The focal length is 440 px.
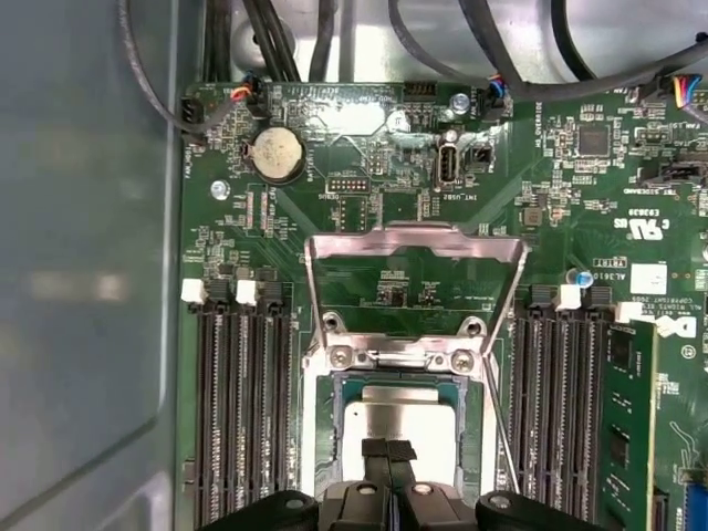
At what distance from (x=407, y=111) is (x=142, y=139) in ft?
0.33

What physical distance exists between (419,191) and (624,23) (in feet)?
0.37

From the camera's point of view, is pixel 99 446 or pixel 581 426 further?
pixel 581 426

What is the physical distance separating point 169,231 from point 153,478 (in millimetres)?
95

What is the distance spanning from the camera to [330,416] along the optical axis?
0.568 ft

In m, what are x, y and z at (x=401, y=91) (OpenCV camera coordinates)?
(0.019, -0.071, 0.172)

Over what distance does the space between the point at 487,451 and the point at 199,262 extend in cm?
13.6

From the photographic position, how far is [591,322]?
0.16 metres

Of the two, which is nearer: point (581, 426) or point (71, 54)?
point (71, 54)

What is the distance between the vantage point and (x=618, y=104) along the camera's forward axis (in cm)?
16.7

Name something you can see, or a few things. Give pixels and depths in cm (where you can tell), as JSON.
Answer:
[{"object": "green board", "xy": [576, 211], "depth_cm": 16.8}, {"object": "silvery cover", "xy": [415, 236]}, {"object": "round coin battery", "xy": [276, 154], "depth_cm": 16.9}, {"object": "cpu", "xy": [398, 419], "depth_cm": 16.4}]

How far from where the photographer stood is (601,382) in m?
0.16

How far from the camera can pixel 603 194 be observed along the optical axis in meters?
0.17

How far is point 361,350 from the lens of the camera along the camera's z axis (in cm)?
16.7

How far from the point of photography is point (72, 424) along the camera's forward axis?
0.12 m

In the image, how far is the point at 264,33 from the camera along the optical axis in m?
0.18

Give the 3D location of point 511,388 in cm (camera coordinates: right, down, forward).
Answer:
(6.1, 4.5, 16.8)

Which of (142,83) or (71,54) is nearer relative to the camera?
(71,54)
